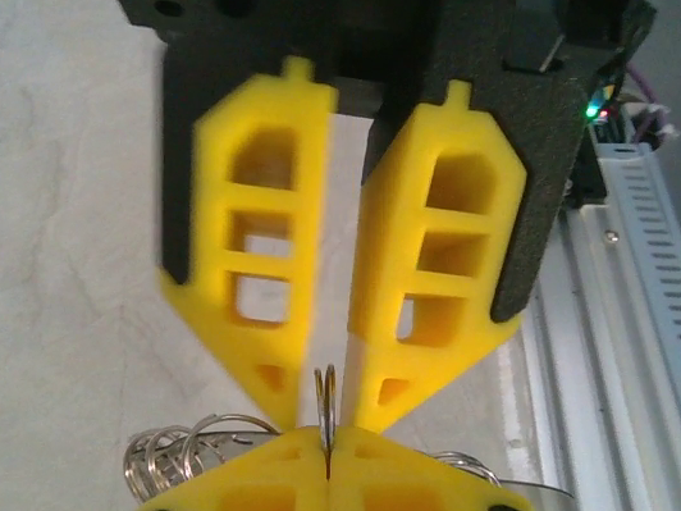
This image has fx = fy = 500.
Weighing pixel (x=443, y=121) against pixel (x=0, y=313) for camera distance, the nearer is pixel (x=443, y=121).
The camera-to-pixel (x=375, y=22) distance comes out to 0.087 metres.
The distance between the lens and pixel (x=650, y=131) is 0.444 metres.
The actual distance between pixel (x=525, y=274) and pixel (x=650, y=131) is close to 0.442 metres.
